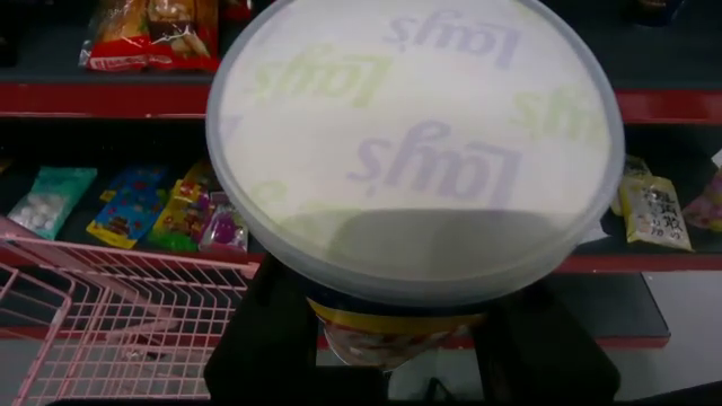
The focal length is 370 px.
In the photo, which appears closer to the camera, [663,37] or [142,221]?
[663,37]

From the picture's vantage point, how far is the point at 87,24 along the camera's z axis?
1.699 feet

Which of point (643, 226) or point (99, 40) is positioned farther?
point (643, 226)

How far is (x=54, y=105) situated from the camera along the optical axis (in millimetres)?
444

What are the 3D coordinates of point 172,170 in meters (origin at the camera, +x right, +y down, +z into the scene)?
(-0.478, -0.101, 0.885)

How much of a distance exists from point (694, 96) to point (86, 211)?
1.120m

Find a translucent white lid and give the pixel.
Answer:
(412, 147)

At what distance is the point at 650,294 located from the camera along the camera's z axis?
3.792ft

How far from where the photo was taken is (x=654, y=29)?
0.527 m

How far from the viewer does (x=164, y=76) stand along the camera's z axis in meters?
0.444

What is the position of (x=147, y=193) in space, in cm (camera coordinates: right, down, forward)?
(-50.6, -4.3, 83.0)

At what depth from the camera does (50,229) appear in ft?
2.519

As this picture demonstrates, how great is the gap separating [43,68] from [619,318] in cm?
146.2

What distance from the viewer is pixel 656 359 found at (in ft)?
3.905

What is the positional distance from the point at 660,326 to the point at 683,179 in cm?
49.4

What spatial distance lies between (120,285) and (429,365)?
859mm

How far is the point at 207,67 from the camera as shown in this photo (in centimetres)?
45.1

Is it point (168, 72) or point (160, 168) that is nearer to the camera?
point (168, 72)

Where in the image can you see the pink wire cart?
(113, 305)
